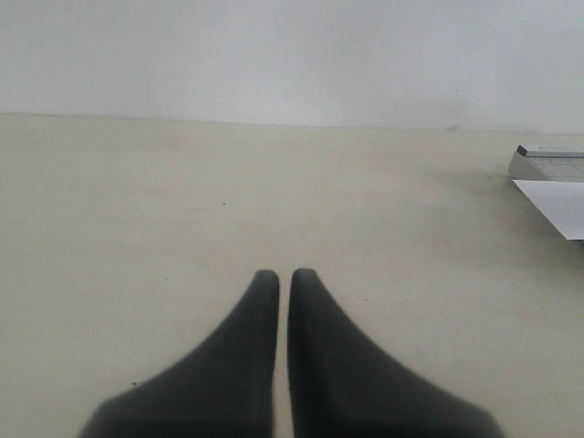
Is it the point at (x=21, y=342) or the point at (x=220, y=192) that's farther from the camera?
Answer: the point at (x=220, y=192)
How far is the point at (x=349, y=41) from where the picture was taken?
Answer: around 635 mm
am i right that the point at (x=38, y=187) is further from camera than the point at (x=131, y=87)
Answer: no
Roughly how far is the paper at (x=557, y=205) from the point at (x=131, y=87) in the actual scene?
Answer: around 558 mm
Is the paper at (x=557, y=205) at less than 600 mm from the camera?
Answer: yes
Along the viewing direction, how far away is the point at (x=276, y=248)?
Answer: around 440 mm
